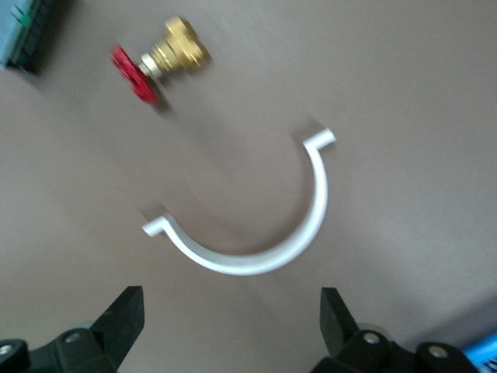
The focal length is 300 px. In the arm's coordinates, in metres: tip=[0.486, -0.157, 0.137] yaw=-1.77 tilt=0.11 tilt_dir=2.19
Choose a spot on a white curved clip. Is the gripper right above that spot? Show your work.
White curved clip: at (256, 261)
Where the gripper would land: (252, 226)
Gap right in the picture ≈ 0.005 m
Gap up in the picture ≈ -0.032 m
Picture right, in the arm's axes = (cos(yaw), sin(yaw)) = (cos(-1.77), sin(-1.77)) = (-0.198, -0.980)
Picture up, in the arm's axes = (-sin(yaw), cos(yaw)) = (0.980, -0.198)
Move = gap right * picture right + gap up * picture up = 0.005 * (-0.198, -0.980) + (-0.032) * (0.980, -0.198) = (-0.032, 0.001) m
Target = tip + move = (0.486, -0.157) + (-0.032, 0.001) = (0.454, -0.156) m
Length of the move = sqrt((-0.032)^2 + 0.001^2) = 0.032 m
Lined up (within 0.02 m)? 0.032 >= 0.02, so no
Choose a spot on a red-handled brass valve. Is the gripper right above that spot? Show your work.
Red-handled brass valve: at (168, 57)
Where the gripper would land: (252, 226)
Gap right in the picture ≈ -0.068 m
Gap up in the picture ≈ 0.158 m
Picture right, in the arm's axes = (cos(yaw), sin(yaw)) = (cos(-1.77), sin(-1.77)) = (-0.198, -0.980)
Picture up, in the arm's axes = (-sin(yaw), cos(yaw)) = (0.980, -0.198)
Move = gap right * picture right + gap up * picture up = -0.068 * (-0.198, -0.980) + 0.158 * (0.980, -0.198) = (0.168, 0.035) m
Target = tip + move = (0.486, -0.157) + (0.168, 0.035) = (0.654, -0.122) m
Length of the move = sqrt(0.168^2 + 0.035^2) = 0.172 m
Lined up (within 0.02 m)? 0.172 >= 0.02, so no
